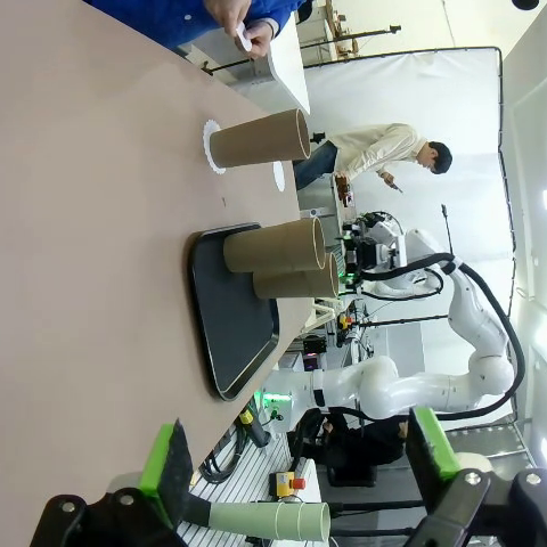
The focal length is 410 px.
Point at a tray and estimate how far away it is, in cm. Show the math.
Position in the image: (233, 313)
Endpoints: (218, 230), (250, 378)
Size in the image = √((250 − 218)² + (378 − 230)²) = 151 px
Actual size ≈ 26.2 cm
Depth = focal length × actual size / size in the image = 410 × 26.2 / 151 = 71.1 cm
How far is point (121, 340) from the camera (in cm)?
40.3
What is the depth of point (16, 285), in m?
0.28
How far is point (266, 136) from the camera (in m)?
0.63
